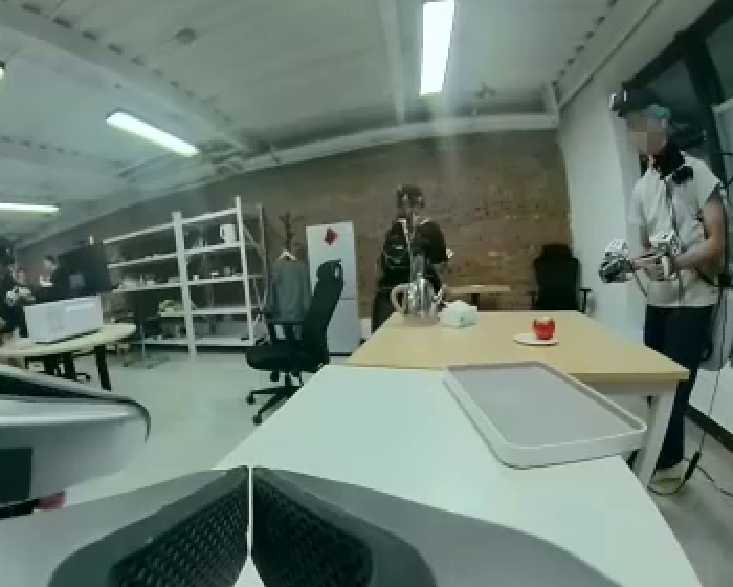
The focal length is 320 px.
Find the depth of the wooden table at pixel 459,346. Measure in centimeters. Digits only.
111.4
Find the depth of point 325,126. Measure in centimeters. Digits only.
391.6
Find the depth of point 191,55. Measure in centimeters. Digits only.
193.8
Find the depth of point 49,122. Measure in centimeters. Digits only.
190.3
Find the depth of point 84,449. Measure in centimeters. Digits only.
7.5
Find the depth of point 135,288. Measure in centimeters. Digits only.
385.2
